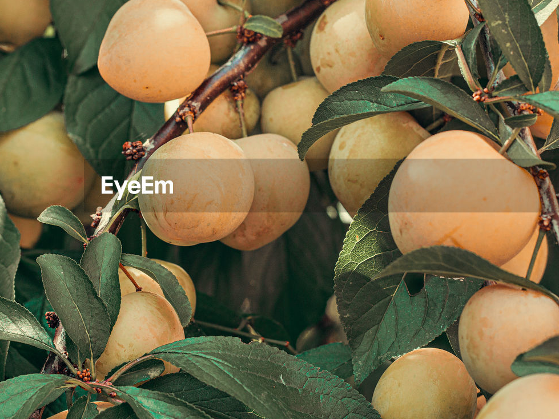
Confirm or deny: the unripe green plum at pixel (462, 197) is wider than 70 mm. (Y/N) N
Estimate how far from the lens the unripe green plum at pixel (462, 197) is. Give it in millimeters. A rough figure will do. 192
